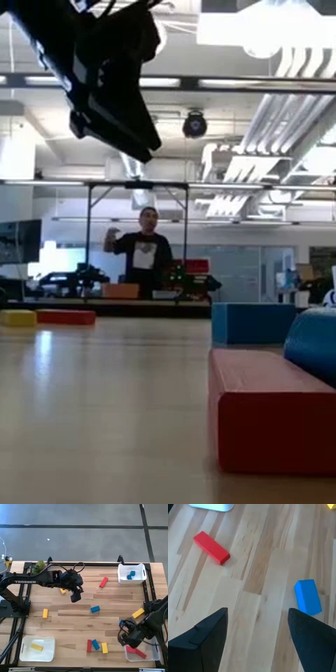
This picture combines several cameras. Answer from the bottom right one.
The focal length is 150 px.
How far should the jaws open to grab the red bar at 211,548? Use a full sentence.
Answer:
To grasp the red bar at 211,548, the gripper must open about 3.4 centimeters.
